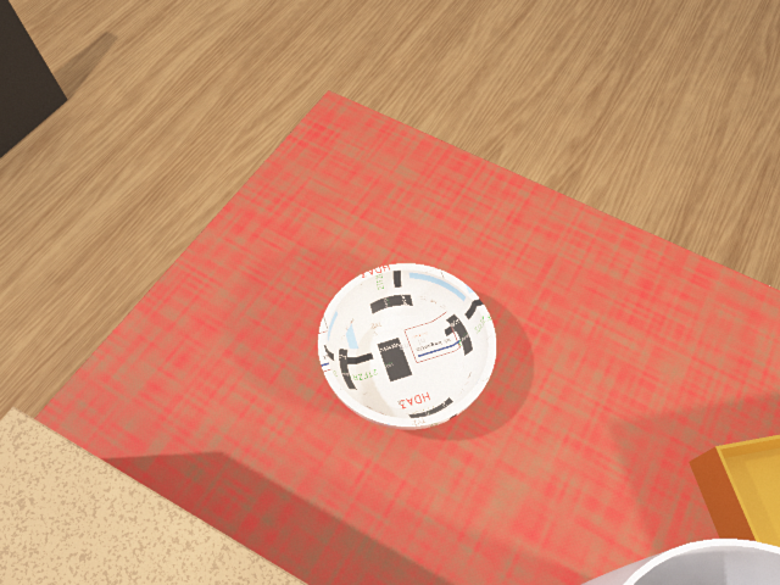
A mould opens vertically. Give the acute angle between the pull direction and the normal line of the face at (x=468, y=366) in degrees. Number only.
52
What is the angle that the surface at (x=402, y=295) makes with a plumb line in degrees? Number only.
35
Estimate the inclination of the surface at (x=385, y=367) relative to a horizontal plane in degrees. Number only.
0
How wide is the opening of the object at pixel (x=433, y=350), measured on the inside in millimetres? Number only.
89
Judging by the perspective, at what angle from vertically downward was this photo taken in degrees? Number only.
29
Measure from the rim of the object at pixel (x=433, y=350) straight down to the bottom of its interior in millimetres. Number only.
29
